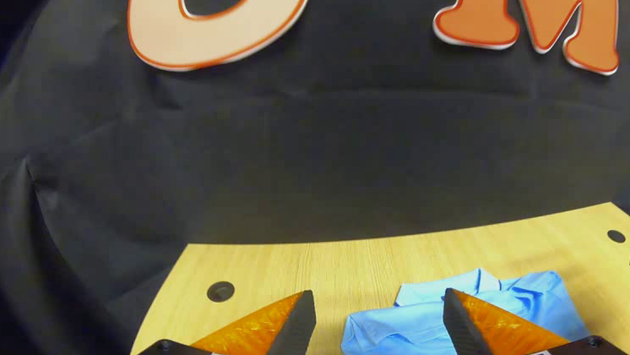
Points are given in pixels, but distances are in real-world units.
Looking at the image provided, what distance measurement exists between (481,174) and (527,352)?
1.269ft

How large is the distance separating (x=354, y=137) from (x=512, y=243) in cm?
38.8

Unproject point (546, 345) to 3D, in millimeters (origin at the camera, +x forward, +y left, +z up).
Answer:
(54, -83, -75)

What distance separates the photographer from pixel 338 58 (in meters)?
0.298

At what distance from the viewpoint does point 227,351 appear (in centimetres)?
8.5

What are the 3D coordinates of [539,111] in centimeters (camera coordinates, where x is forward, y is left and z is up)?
(29.7, -33.4, 12.4)

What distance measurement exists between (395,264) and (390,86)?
0.331 metres

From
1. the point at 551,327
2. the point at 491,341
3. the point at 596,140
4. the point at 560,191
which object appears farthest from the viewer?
the point at 560,191

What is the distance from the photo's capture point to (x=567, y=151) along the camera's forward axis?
0.320 m

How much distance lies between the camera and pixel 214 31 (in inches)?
11.01

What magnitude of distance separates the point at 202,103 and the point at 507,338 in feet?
1.362

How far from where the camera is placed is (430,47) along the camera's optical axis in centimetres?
27.3

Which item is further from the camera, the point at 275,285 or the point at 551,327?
the point at 275,285

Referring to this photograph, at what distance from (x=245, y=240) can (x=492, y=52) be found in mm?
551

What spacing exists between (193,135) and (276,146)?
13.4cm

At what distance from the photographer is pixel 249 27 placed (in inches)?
10.85

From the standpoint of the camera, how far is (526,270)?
0.340 meters

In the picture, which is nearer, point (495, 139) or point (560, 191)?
point (495, 139)

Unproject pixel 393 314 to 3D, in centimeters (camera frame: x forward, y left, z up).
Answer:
(31.4, -9.7, -21.4)

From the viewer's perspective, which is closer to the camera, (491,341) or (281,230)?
(491,341)

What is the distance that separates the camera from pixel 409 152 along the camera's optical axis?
0.368 metres

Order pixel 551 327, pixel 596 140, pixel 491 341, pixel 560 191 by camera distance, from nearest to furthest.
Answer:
pixel 491 341 < pixel 551 327 < pixel 596 140 < pixel 560 191

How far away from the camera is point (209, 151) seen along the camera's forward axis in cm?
39.5
